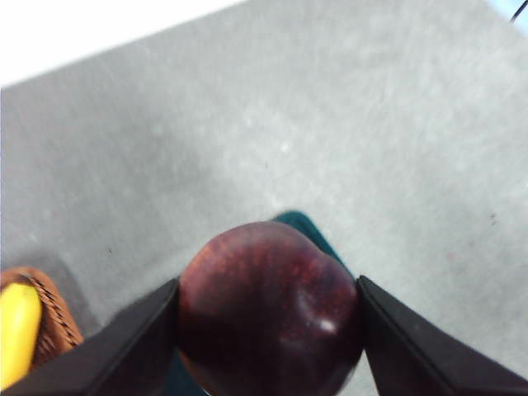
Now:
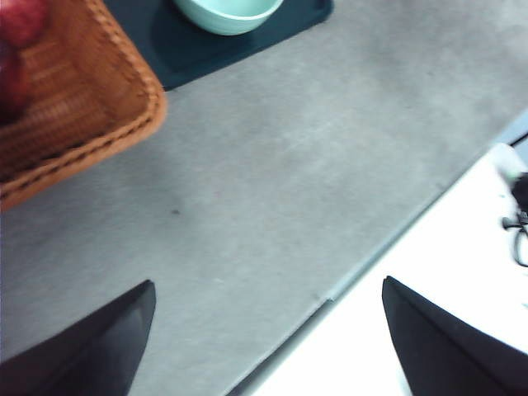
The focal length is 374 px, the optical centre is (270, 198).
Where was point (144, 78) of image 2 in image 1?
out of view
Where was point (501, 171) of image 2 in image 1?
out of view
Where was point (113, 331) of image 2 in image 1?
on the gripper
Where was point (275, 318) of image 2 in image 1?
out of view
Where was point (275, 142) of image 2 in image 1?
out of view
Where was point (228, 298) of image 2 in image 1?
out of view
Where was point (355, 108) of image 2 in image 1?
out of view
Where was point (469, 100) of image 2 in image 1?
out of view
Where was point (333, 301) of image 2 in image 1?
out of view
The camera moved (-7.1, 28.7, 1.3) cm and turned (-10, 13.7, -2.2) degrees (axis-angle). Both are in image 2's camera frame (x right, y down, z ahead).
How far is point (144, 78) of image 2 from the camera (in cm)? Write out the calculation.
In image 1: out of view, so can't triangulate
Depth by eye ≈ 29.3 cm
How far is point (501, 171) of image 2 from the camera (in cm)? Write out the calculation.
In image 1: out of view, so can't triangulate
Depth by eye ≈ 50.6 cm
